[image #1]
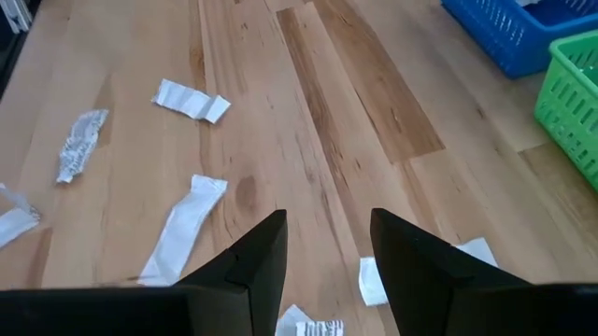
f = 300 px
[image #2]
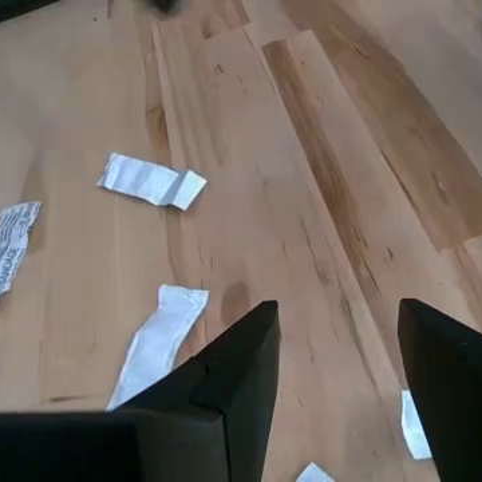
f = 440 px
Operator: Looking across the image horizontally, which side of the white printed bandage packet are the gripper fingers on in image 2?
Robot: Right.
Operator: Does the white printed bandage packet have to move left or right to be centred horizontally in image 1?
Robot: Right.
